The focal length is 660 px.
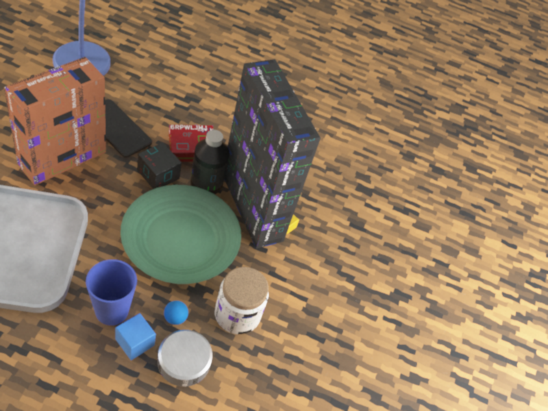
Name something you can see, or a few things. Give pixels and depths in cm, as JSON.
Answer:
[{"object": "cube", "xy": [135, 336], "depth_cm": 103.7}, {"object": "ball", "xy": [176, 312], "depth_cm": 108.3}, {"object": "box", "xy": [268, 152], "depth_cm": 107.8}]

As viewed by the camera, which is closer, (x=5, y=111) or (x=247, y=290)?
(x=247, y=290)

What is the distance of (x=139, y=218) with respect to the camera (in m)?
1.209

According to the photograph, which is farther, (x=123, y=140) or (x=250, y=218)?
(x=123, y=140)

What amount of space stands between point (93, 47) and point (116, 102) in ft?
0.510

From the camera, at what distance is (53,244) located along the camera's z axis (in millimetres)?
1156

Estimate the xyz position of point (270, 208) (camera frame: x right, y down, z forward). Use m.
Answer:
(-0.006, 0.005, 1.136)

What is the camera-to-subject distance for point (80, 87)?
1.124 metres

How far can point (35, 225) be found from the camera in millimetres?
1171

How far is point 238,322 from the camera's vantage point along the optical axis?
108.2cm

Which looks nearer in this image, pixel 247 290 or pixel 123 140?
pixel 247 290

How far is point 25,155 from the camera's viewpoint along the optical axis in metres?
1.178

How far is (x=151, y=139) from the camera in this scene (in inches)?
52.49

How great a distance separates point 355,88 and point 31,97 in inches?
29.76

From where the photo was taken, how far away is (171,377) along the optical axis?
1026 mm

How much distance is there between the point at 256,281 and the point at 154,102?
52.6 centimetres

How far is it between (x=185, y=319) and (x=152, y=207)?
0.241 metres

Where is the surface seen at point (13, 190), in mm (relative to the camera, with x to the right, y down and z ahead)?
(-467, -28, 1190)
